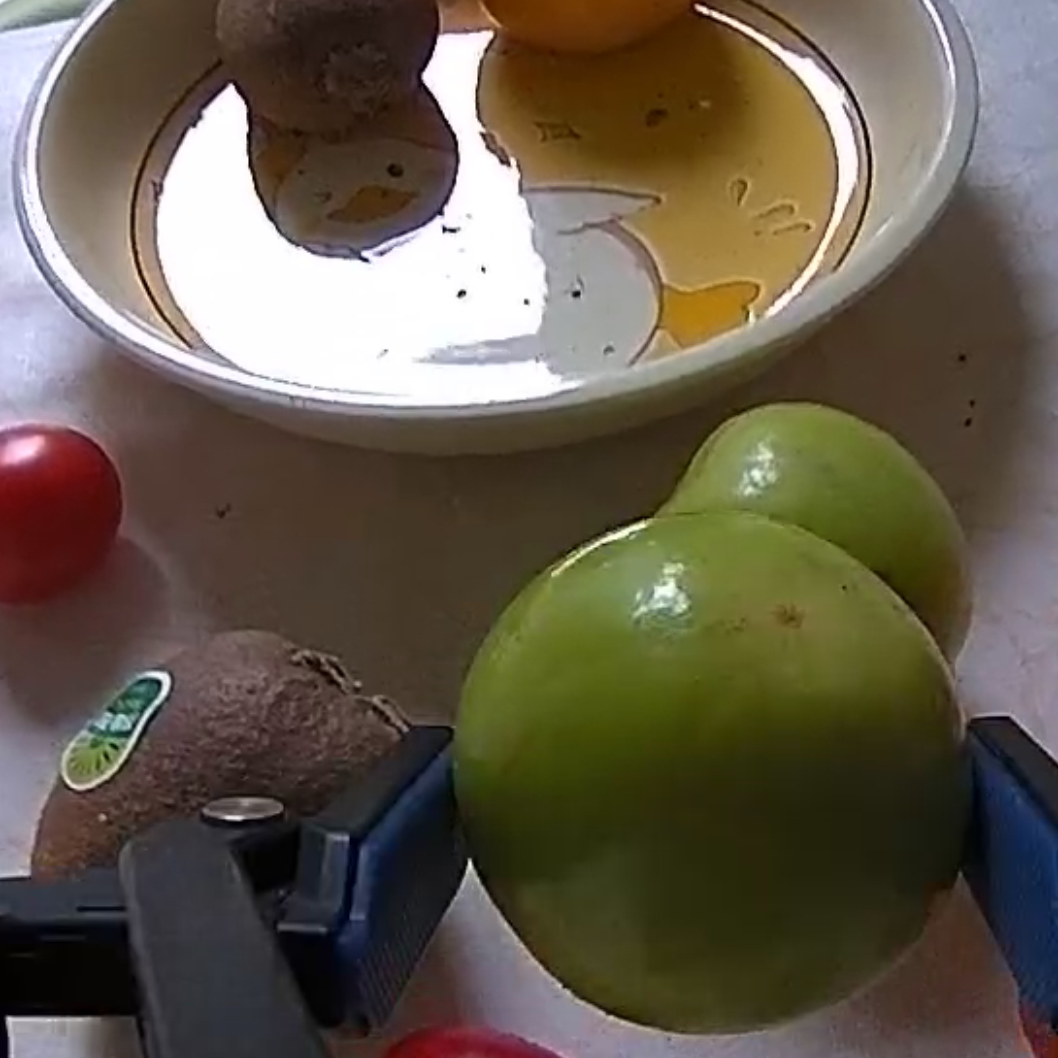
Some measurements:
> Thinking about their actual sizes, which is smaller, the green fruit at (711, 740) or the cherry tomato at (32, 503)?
cherry tomato
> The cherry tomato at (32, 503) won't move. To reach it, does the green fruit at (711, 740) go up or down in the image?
up
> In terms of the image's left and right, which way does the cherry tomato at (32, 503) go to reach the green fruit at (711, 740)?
right
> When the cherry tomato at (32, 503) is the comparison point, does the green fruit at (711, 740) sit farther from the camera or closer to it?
closer
